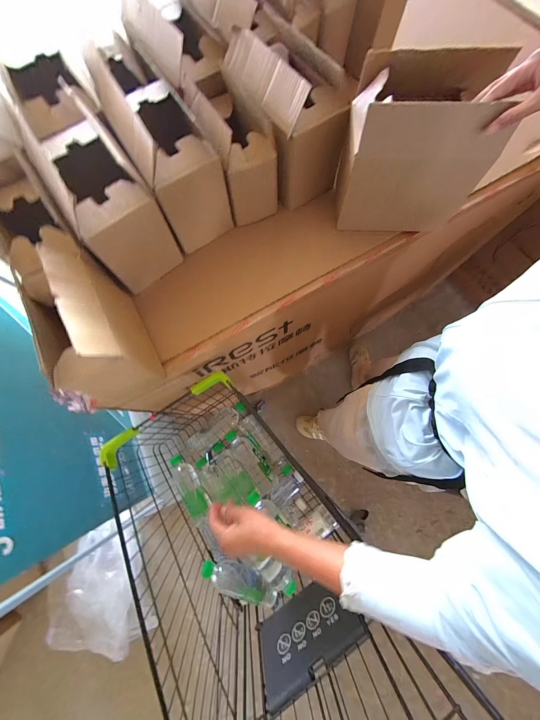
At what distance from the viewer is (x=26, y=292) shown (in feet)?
1.266

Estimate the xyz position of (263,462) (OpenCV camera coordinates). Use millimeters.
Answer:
(-18, 288, 698)

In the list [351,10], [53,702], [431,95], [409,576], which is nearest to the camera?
[409,576]

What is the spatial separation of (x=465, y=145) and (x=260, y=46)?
37.5 centimetres

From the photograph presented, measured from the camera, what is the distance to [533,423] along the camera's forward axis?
0.216 m

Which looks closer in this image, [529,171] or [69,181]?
[69,181]

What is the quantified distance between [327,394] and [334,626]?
0.845 meters

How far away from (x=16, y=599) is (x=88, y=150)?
86.5cm

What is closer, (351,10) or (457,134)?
(457,134)

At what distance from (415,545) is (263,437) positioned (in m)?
0.894

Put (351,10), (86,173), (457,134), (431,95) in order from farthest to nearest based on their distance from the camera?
(351,10)
(86,173)
(431,95)
(457,134)

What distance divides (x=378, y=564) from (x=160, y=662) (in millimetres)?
396

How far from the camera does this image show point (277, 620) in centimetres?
56.7

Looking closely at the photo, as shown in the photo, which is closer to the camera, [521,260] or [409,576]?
[409,576]

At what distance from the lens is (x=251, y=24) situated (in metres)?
0.504

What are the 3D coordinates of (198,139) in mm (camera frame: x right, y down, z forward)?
(-122, -372, 419)

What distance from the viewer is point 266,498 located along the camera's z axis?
0.679m

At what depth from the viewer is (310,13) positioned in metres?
0.545

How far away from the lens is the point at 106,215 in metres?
0.397

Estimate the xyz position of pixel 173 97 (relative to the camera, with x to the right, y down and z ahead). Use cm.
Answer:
(-16.0, -43.7, 41.2)

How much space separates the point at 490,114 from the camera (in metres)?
0.346

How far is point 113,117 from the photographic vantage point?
432mm

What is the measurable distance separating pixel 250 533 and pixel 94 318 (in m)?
0.378
